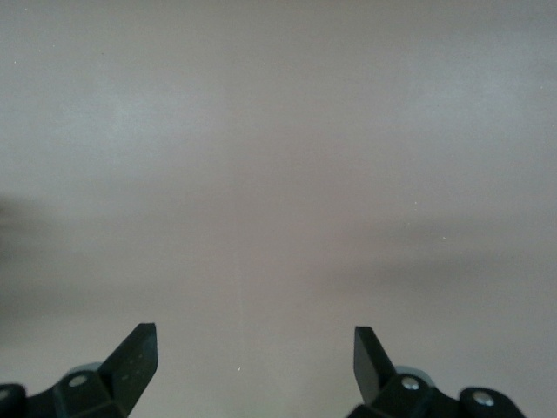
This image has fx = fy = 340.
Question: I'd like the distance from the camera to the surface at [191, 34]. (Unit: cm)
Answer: Approximately 51.2cm

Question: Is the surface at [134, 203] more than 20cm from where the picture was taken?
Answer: Yes

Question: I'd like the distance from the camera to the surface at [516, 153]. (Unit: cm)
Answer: Approximately 54.3cm

